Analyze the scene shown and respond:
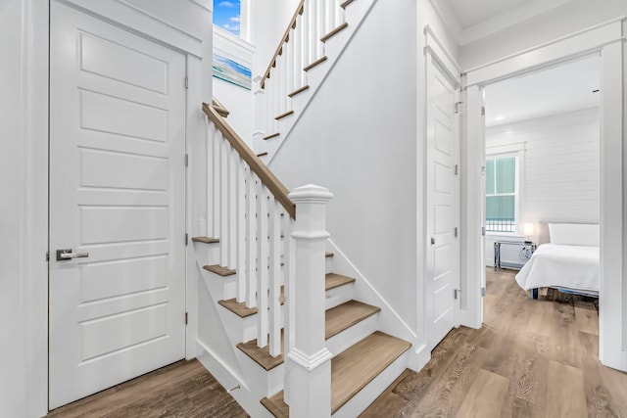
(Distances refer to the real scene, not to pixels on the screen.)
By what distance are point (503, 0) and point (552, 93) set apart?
103 inches

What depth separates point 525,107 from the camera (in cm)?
449

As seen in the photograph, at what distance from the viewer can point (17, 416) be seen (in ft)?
4.44

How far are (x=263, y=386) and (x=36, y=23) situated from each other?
2.23 m

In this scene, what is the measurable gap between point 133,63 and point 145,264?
1.32m

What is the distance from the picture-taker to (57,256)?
1481 millimetres

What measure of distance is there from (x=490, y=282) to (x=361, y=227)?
3.28m

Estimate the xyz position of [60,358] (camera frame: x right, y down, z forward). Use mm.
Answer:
(-1400, 828, 1487)

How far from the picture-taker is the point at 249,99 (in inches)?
162

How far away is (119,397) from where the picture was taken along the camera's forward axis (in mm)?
1566

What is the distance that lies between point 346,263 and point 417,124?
124cm

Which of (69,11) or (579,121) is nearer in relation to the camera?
(69,11)

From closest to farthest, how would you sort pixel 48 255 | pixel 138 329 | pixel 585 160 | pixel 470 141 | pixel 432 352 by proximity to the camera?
pixel 48 255 < pixel 138 329 < pixel 432 352 < pixel 470 141 < pixel 585 160

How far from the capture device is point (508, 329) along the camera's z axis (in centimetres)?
256

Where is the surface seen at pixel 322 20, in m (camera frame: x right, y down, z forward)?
(0.09, -1.84, 2.62)

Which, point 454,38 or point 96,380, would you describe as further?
point 454,38

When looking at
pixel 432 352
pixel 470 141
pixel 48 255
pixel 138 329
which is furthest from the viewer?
pixel 470 141

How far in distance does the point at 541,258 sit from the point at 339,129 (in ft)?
10.4

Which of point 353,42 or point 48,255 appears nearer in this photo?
point 48,255

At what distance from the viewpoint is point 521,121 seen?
5.18 metres

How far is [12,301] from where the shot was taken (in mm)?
1347

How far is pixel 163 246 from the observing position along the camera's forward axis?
1869 mm

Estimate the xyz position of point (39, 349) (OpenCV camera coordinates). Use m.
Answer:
(-1.44, 0.74, 1.42)
